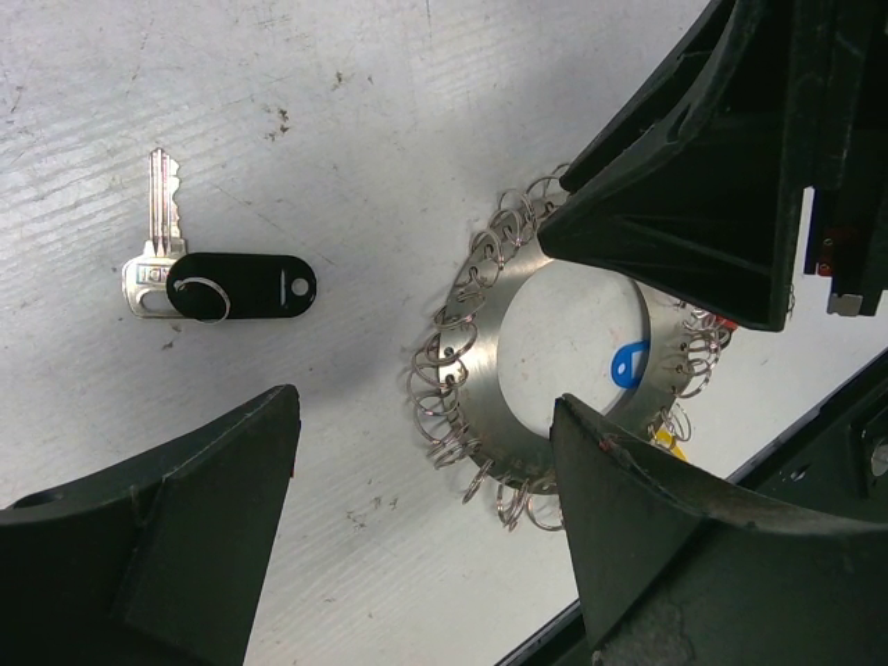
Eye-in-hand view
can u tell if the blue-tagged key at (627, 366) is left or right of gripper Answer: Right
What distance separates the black-tagged key at (211, 285) from the camera in centimeters? A rough figure will do. Spell it out. Answer: Seventeen centimetres
Would the hand remain short of the blue-tagged key at (627, 366) following a 17 centimetres forward move along its axis? (Y/N) Answer: N
Sideways, where's the black-tagged key at (211, 285) compared to the fingertips in centimeters? A rough figure will do. Spell it out. Answer: Left seven centimetres
